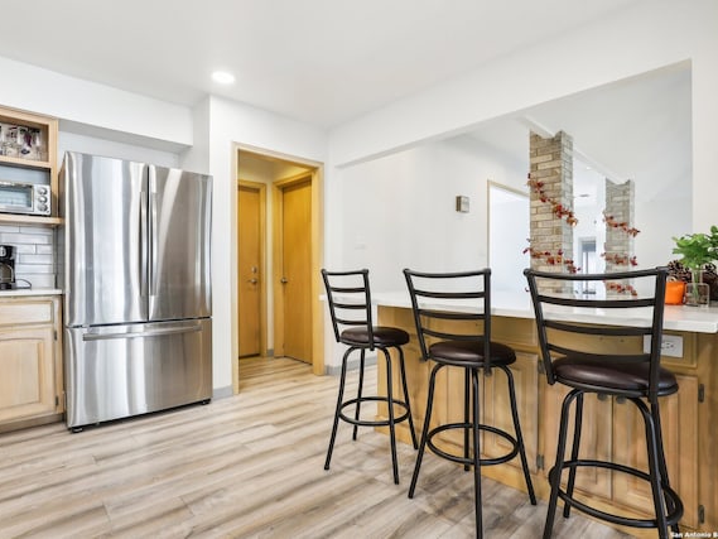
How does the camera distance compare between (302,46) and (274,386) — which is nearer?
(302,46)

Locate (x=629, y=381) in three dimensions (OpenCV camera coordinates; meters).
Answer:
(0.90, 0.37, 1.35)

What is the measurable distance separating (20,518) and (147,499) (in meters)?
0.50

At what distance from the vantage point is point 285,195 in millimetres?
5101

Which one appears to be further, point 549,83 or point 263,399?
point 263,399

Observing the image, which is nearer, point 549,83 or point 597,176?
point 549,83

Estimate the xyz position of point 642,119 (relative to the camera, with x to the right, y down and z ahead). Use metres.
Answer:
(3.03, -1.60, 4.31)

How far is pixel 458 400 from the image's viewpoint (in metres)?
2.32

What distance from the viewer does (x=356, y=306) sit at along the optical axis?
218 cm

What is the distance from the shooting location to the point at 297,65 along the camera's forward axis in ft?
10.1

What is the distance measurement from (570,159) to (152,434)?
4.44 meters

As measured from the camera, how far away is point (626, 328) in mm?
1369

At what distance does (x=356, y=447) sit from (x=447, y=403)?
0.64m

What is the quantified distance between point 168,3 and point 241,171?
2625mm

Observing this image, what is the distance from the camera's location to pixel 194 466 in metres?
2.35

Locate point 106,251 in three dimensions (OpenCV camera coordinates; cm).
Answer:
(-176, -12, 297)

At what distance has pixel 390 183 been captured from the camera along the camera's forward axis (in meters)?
4.89

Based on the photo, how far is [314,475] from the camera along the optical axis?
222 cm

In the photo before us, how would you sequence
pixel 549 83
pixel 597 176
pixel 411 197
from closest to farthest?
pixel 549 83 → pixel 411 197 → pixel 597 176

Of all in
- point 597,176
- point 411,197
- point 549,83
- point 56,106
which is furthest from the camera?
point 597,176

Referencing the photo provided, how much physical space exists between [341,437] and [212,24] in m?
2.71

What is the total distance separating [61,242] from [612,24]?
402 cm

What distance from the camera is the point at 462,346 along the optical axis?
1.92m
